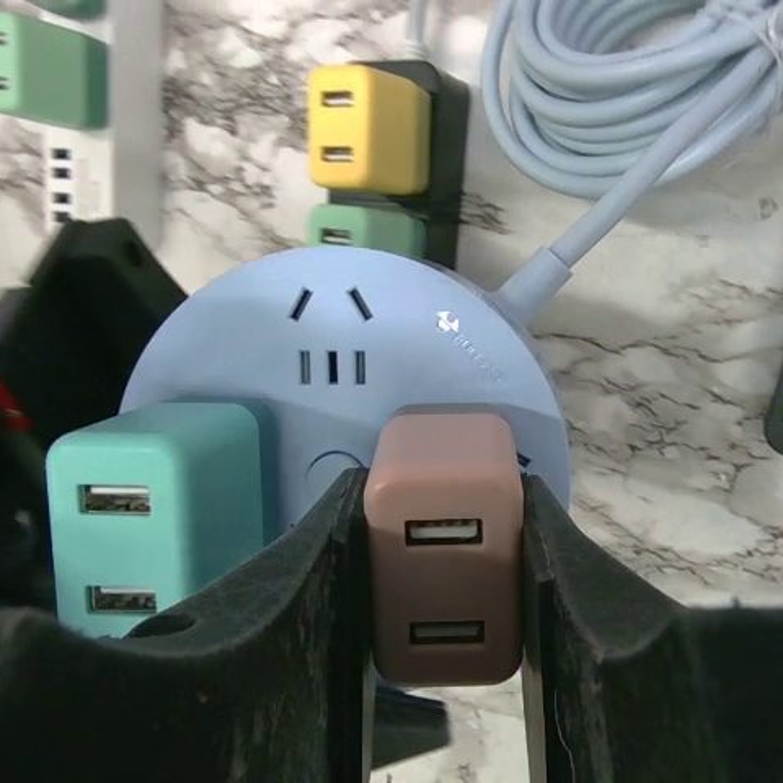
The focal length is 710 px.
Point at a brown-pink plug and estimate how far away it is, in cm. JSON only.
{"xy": [442, 571], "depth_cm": 11.4}
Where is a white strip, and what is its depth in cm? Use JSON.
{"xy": [121, 98], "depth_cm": 34.2}
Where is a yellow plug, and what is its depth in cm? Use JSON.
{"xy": [366, 124], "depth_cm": 23.7}
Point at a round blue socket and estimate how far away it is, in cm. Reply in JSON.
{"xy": [343, 349], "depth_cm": 15.7}
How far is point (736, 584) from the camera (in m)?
0.29
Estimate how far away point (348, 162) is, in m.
0.24
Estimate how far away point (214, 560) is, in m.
0.13
